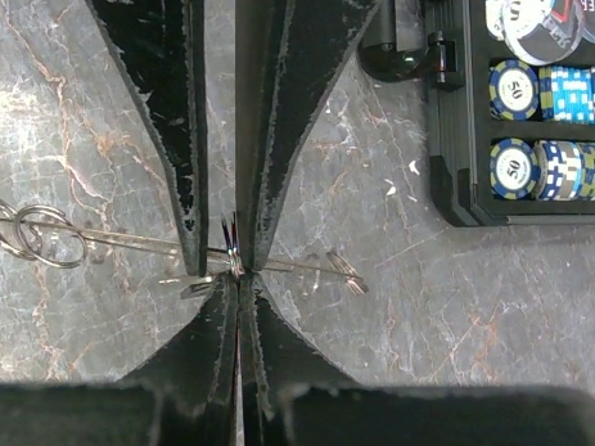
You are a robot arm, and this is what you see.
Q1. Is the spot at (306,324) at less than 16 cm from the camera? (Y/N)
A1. N

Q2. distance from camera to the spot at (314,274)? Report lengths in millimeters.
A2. 377 mm

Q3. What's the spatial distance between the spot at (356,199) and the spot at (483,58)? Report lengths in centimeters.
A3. 12.1 cm

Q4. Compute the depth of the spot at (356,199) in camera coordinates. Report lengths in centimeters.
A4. 39.1 cm

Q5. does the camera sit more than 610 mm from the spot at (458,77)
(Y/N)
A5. N

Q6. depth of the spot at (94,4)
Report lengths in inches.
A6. 3.1 in

